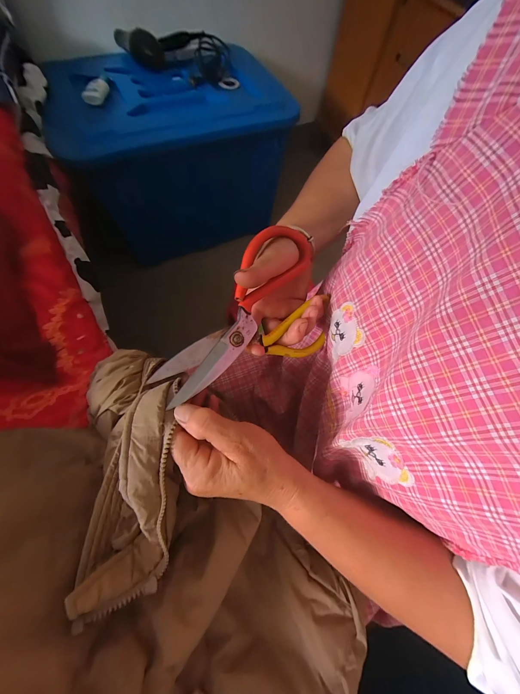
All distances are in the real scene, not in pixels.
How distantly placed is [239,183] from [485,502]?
3.698ft

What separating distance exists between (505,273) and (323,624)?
37.0cm

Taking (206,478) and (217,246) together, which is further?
(217,246)

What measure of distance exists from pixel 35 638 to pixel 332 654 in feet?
0.894

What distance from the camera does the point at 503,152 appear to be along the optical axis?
0.147 m

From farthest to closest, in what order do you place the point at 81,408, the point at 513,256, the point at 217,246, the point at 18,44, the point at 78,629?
the point at 217,246
the point at 18,44
the point at 81,408
the point at 78,629
the point at 513,256

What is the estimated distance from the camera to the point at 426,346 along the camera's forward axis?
0.167m

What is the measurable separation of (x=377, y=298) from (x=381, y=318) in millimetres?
18

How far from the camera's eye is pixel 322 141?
1.241 meters

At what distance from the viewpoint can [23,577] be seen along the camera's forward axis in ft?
0.602

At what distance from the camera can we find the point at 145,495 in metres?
0.189

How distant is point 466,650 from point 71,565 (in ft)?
1.006

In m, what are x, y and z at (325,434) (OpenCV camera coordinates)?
(0.071, 0.095, 0.275)

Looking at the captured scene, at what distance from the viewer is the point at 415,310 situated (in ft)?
0.632

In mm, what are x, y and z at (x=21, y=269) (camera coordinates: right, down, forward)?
(-393, -128, 420)

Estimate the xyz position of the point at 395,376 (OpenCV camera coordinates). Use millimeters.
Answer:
(97, 21, 182)

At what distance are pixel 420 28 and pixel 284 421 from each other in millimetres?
1436

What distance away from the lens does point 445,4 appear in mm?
873

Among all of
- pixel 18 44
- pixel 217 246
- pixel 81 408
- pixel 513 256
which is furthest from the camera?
pixel 217 246

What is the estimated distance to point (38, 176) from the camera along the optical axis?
1.849 ft

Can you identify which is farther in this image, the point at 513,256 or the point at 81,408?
the point at 81,408

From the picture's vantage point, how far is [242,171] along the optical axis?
0.943m

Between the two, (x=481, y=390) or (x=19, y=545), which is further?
(x=19, y=545)
